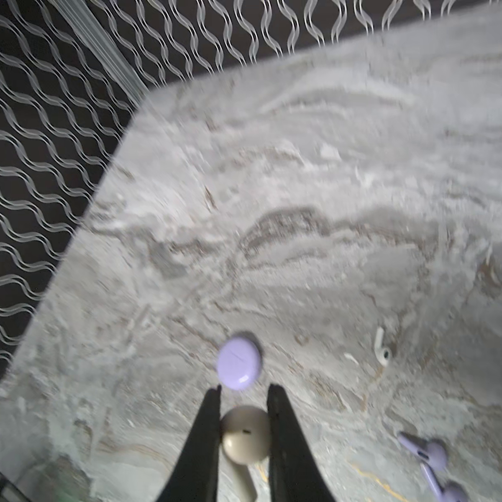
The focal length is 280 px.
(1) Give me the range from the camera to the shut lavender case.
Solution: About 29.2 cm
(2) Point to a white earbud.
Solution: x=380, y=351
